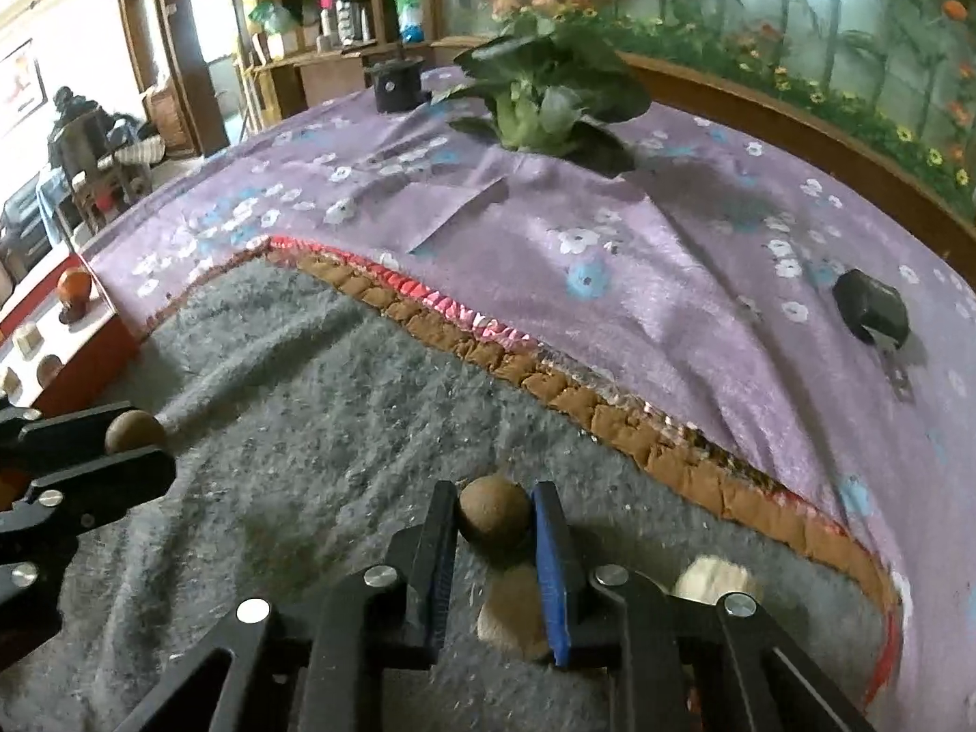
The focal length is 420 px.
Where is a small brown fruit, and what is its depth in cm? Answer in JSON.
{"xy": [495, 509], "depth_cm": 11.0}
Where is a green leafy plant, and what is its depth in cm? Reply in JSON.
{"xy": [548, 80], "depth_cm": 24.1}
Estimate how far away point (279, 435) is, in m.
0.152
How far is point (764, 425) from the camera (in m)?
0.143
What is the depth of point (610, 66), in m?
0.226
